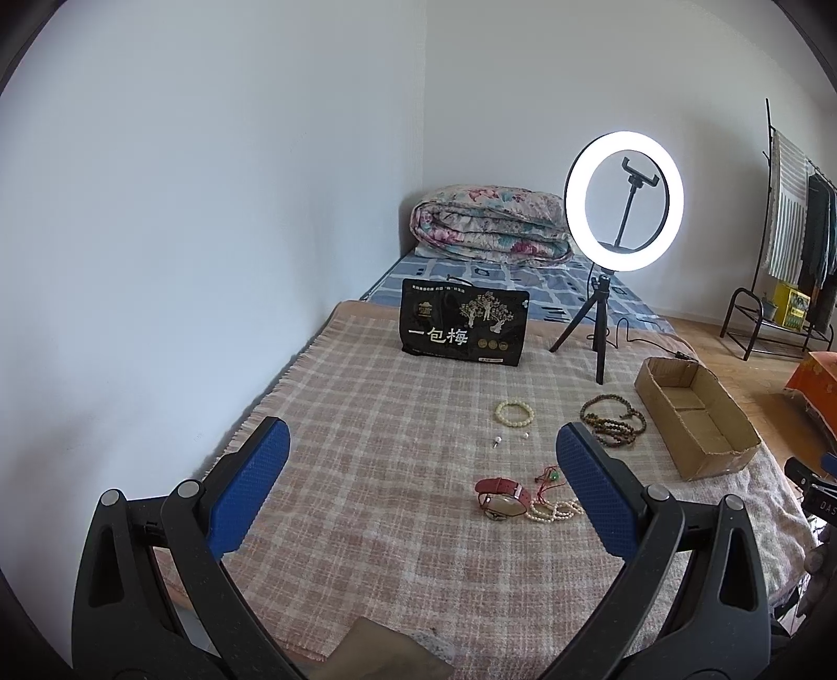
The black snack bag at [449, 319] is smaller than the red-strapped watch in real life: true or false?
False.
With only a small cloth at hand, which would be harder to cover completely, the black snack bag at [449, 319] or the red-strapped watch?
The black snack bag.
